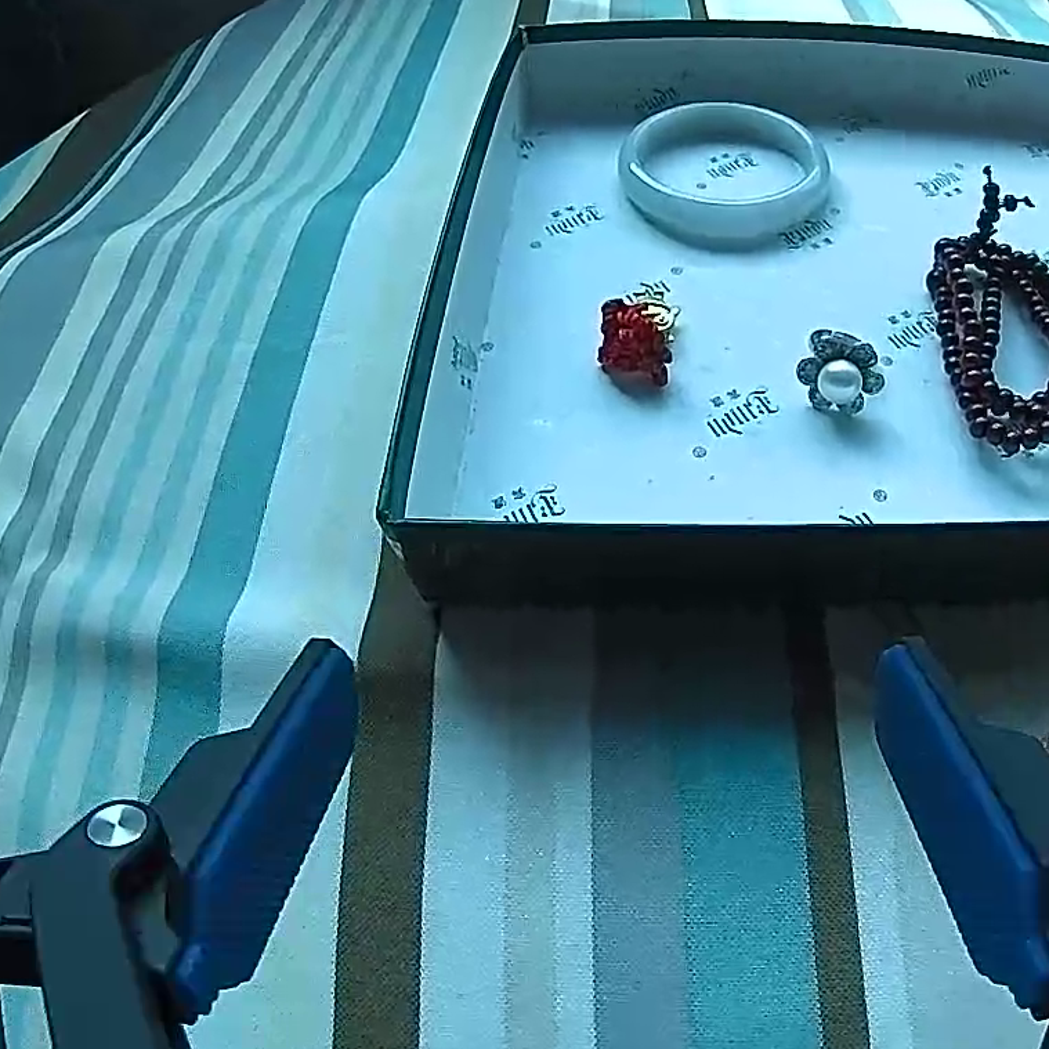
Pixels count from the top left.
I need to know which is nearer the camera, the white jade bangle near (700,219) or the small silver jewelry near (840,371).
The small silver jewelry is nearer the lens.
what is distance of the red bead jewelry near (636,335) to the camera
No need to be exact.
The red bead jewelry near (636,335) sits about 21 cm away.
